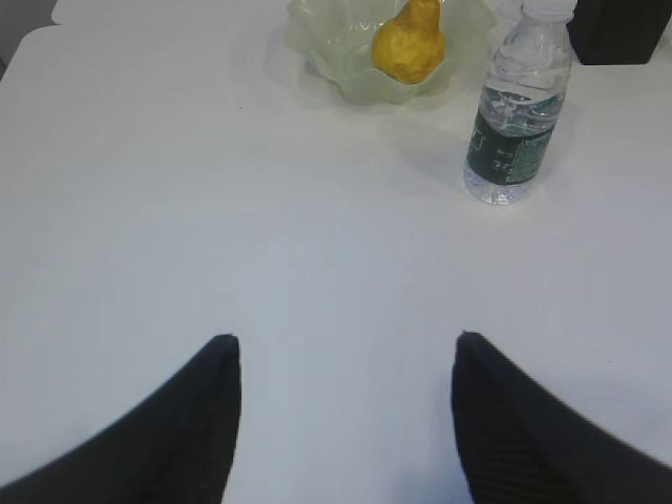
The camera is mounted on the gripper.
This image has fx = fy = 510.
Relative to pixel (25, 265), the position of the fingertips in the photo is lower.
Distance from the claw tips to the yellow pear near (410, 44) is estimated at 43.2 centimetres.
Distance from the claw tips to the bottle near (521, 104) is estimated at 29.3 centimetres.
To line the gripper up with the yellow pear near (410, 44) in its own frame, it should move 6.5 centimetres right and 6.5 centimetres up.
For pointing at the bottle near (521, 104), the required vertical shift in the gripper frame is up.
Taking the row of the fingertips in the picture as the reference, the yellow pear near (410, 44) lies above it.
